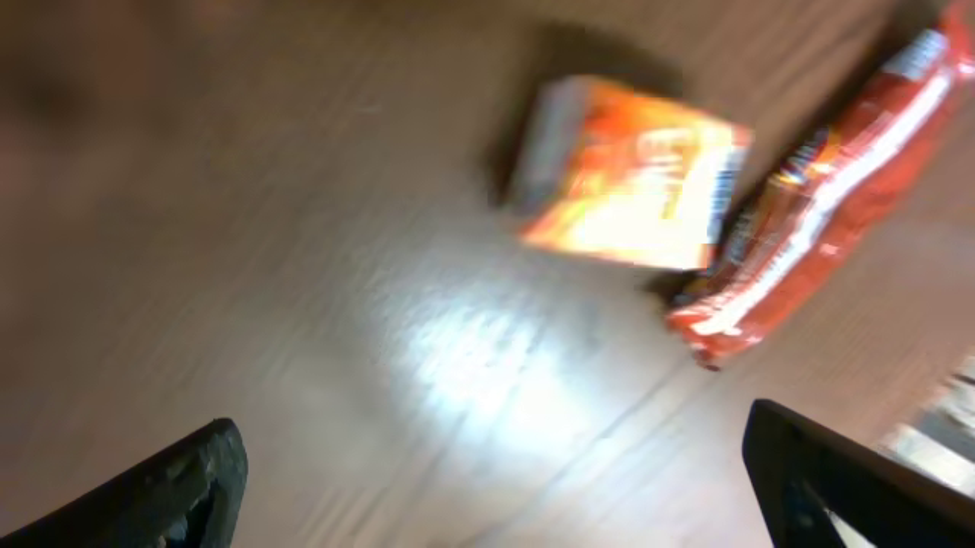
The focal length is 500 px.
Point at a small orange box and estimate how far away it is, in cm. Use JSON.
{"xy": [631, 159], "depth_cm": 15.5}
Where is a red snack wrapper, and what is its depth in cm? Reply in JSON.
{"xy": [841, 181], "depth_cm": 22.1}
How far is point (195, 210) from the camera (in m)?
0.15
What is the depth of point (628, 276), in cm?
21.5
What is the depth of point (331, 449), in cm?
19.6
